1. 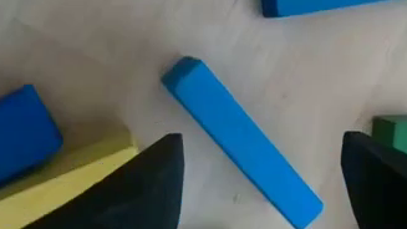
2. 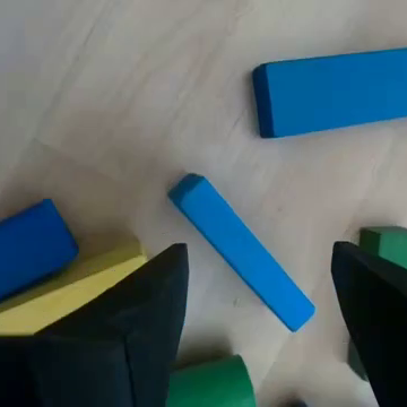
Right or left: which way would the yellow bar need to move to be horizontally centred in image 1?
right
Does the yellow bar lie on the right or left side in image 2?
left
